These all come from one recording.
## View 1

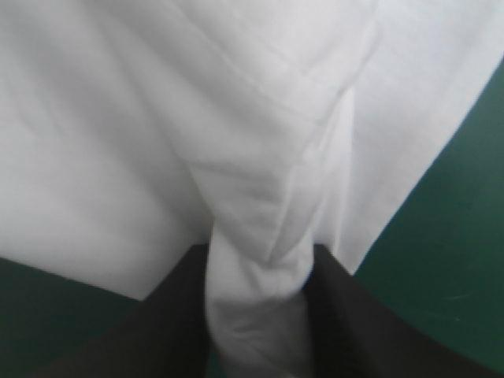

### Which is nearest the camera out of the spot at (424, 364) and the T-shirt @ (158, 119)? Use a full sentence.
Out of the spot at (424, 364) and the T-shirt @ (158, 119), closest to the camera is the spot at (424, 364).

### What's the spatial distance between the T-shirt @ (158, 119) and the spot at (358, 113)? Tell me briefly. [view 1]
Straight-line distance, the T-shirt @ (158, 119) to the spot at (358, 113): 5.2 centimeters.

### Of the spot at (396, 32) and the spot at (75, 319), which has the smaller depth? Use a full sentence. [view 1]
Of the spot at (396, 32) and the spot at (75, 319), the camera is closer to the spot at (396, 32).

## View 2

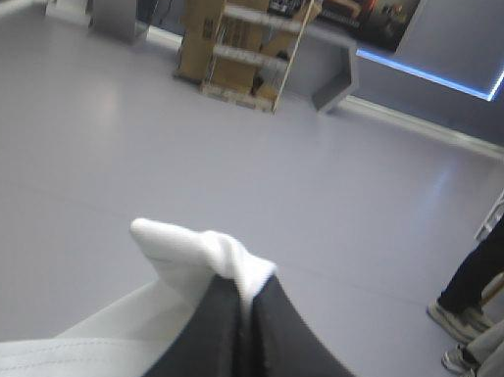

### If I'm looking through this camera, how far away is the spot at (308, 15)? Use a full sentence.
As far as I can tell, the spot at (308, 15) is 427.8 centimeters from the camera.

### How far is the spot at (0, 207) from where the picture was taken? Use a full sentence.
From where the picture was taken, the spot at (0, 207) is about 216.7 centimeters away.

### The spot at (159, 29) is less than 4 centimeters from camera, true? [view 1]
No.

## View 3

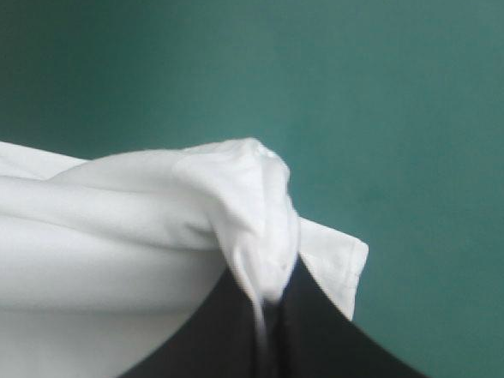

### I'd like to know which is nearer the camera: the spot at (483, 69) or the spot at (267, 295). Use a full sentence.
Of the two, the spot at (483, 69) and the spot at (267, 295), the one nearest the camera is the spot at (267, 295).

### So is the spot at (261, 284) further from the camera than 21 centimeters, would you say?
No.

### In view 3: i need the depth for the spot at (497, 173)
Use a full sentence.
The depth of the spot at (497, 173) is 23.9 centimeters.

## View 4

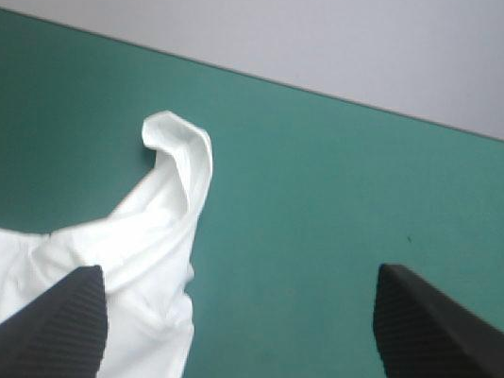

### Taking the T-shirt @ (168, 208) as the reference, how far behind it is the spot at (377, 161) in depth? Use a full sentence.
The depth of the spot at (377, 161) minus the depth of the T-shirt @ (168, 208) comes out to 7.9 centimeters.

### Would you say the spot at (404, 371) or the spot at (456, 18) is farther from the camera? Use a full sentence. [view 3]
Looking at the spot at (404, 371) and the spot at (456, 18), the one further back is the spot at (456, 18).

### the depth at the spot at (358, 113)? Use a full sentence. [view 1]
The distance from the camera to the spot at (358, 113) comes out to 10.2 centimeters.

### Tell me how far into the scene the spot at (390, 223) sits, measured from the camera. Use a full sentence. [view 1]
The depth of the spot at (390, 223) is 11.7 centimeters.

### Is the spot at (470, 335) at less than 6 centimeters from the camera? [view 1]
No.

